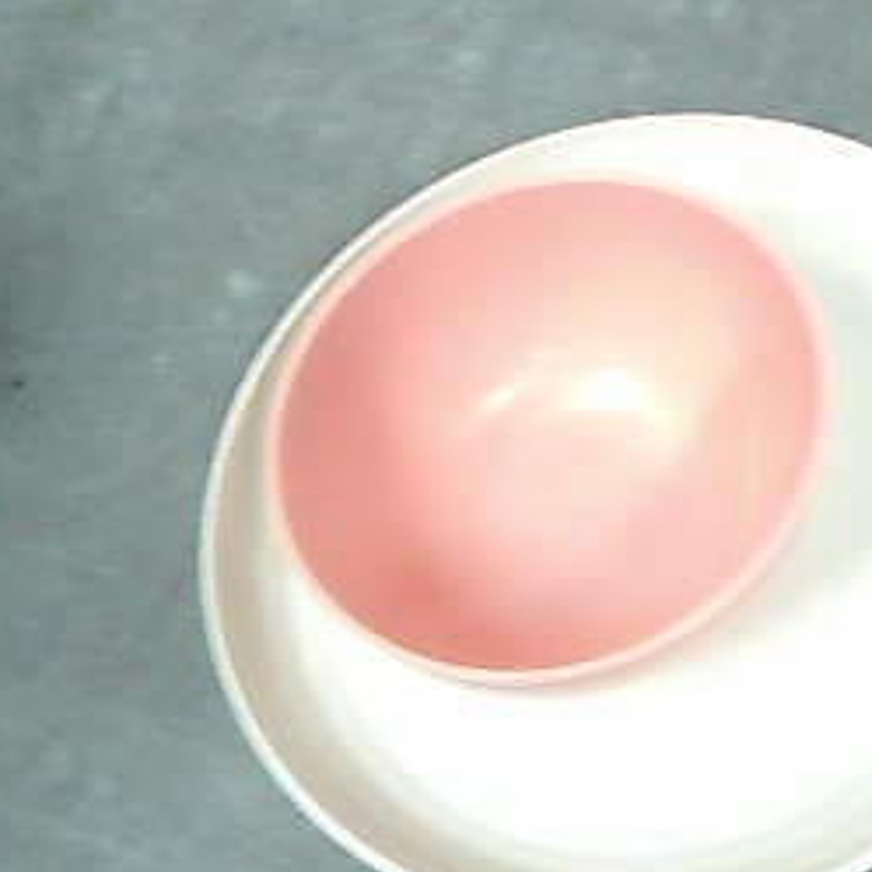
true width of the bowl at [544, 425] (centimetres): 12.1
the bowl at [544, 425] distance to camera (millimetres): 400
